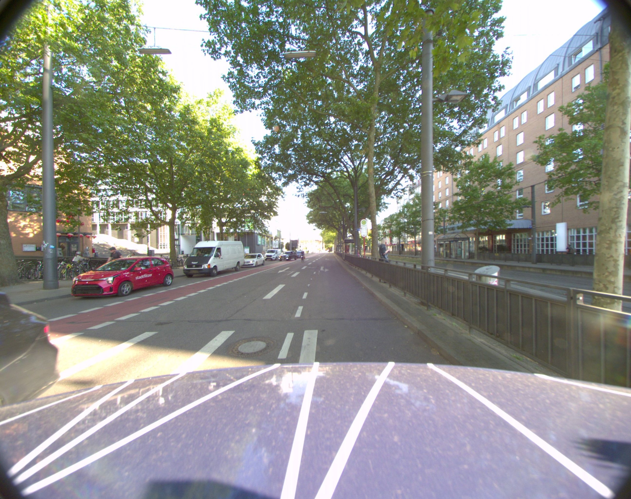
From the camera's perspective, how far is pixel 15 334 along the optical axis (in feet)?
6.73

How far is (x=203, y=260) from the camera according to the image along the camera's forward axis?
47.1ft

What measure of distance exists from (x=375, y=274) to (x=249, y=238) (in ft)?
177

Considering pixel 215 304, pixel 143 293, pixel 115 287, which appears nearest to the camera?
pixel 215 304

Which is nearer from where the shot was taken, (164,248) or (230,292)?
(230,292)

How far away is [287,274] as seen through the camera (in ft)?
51.6

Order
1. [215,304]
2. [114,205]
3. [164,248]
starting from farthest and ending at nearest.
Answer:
[164,248]
[114,205]
[215,304]

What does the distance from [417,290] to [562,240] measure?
3539 cm

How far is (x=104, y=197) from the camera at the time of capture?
742 inches

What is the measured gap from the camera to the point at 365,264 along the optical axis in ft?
39.7

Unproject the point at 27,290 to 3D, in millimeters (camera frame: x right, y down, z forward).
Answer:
(-12770, 1708, 9768)

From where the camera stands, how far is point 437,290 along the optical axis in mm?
4376

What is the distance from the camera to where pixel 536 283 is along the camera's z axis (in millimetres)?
10451

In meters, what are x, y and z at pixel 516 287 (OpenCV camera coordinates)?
(8.60, 1.53, 9.54)

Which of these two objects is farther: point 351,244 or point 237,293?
point 351,244

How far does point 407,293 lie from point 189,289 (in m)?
9.59

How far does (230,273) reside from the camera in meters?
17.7

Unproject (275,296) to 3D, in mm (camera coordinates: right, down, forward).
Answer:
(-1526, 1646, 8159)

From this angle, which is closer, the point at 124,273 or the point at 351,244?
the point at 124,273

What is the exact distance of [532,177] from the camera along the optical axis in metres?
31.2

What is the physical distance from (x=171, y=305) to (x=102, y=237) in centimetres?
7285

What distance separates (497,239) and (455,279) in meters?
44.9

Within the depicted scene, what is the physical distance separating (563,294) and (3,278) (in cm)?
2380
